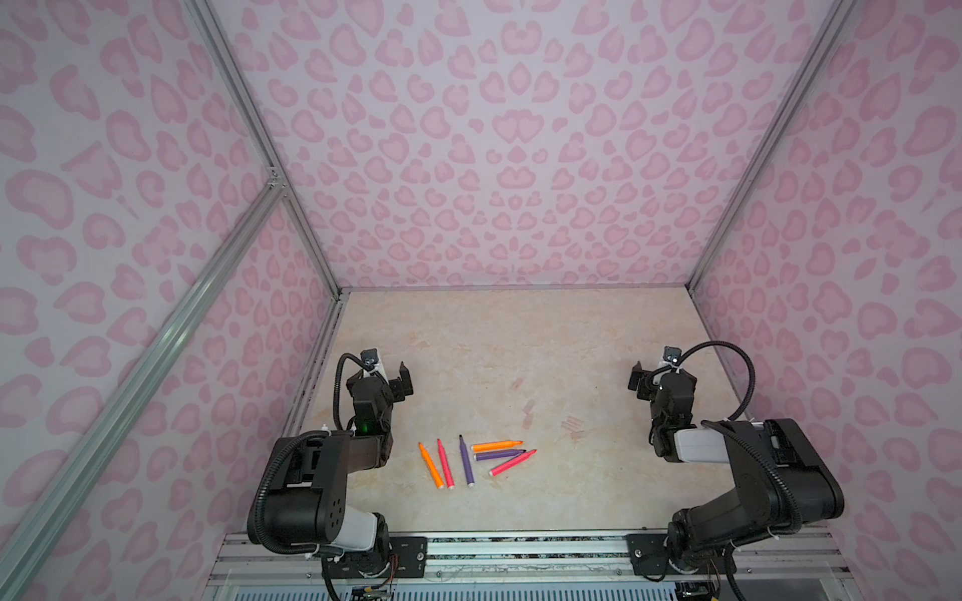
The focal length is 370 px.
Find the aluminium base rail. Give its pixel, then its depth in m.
(583, 558), 0.762 m
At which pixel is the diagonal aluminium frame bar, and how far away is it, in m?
(134, 394), 0.548 m
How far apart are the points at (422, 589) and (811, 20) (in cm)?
133.3
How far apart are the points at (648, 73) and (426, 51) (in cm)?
47.5
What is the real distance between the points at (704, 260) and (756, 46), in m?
0.567
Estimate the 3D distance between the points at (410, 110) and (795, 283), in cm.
97.3
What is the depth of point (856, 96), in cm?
70.5
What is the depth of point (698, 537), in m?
0.627
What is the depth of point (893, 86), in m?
0.647
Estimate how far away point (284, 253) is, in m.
1.005
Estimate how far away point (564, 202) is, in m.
1.039
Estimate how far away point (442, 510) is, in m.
0.814
